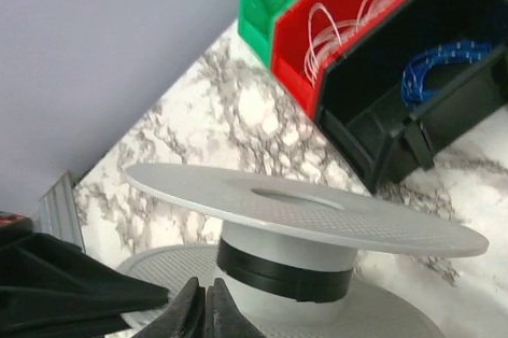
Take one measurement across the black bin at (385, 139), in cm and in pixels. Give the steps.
Actual span ≈ 12.7 cm
Edge pixels: (390, 15), (478, 120)
Apparent span = √((478 - 390)² + (120 - 15)²) = 137 px
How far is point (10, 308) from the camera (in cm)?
17.2
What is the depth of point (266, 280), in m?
0.214
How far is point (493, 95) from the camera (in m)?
0.357
